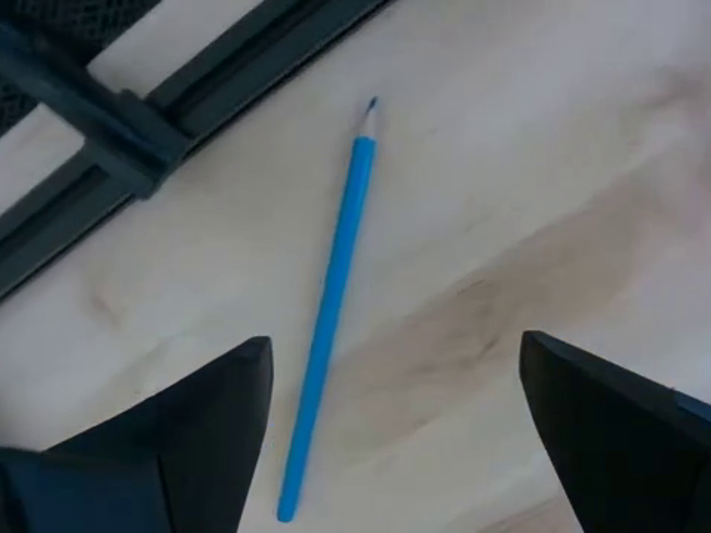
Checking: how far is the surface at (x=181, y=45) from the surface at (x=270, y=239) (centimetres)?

My estimate is 7.1 cm.

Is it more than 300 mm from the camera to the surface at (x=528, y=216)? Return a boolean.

False

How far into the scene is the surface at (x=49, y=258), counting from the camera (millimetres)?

Looks like 184 mm.

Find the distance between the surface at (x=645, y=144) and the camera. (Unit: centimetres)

That's 17.0 cm.

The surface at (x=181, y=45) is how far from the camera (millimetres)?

Estimated at 155 mm.

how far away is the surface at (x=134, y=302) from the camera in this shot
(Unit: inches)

The surface at (x=134, y=302) sits about 7.4 in away.

